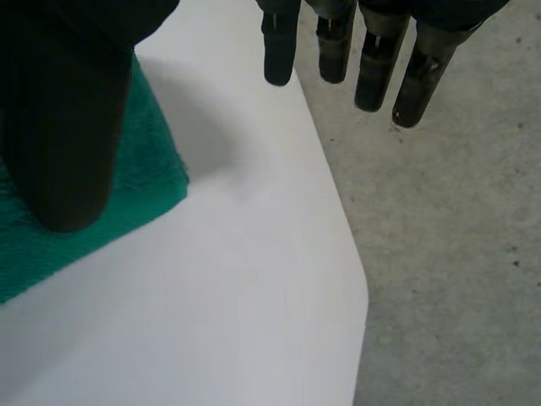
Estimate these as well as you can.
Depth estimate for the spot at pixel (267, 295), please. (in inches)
Its depth is about 9.6 in.
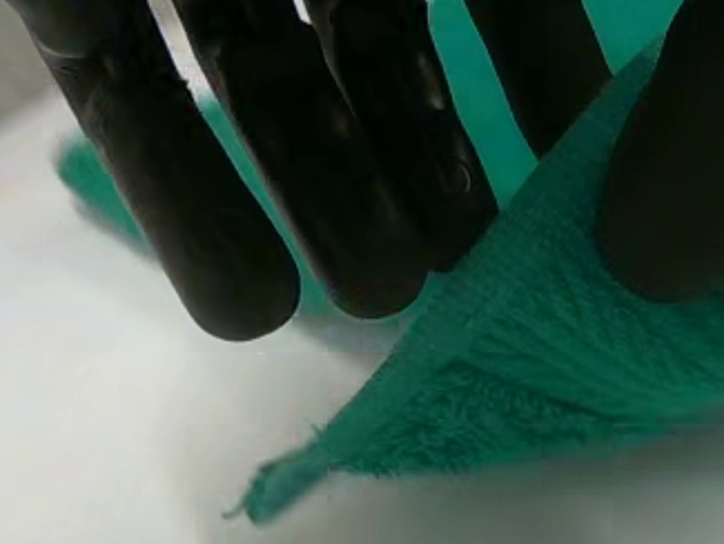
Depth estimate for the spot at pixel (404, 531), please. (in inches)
Its depth is about 6.7 in.
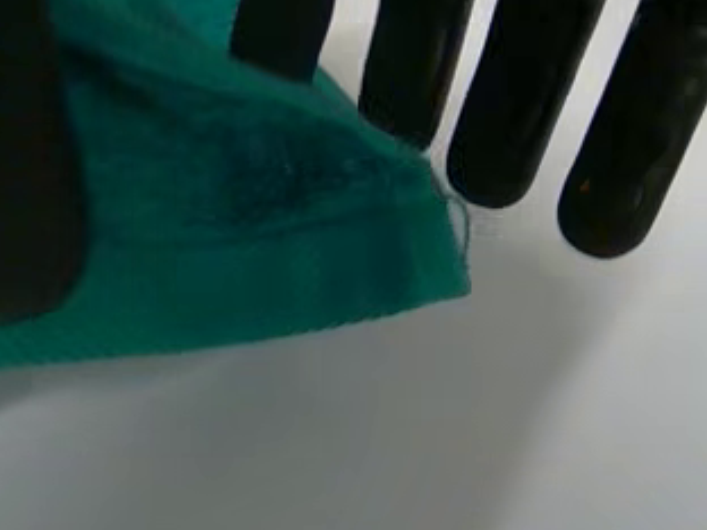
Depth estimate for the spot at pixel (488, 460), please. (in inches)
Its depth is about 6.0 in.
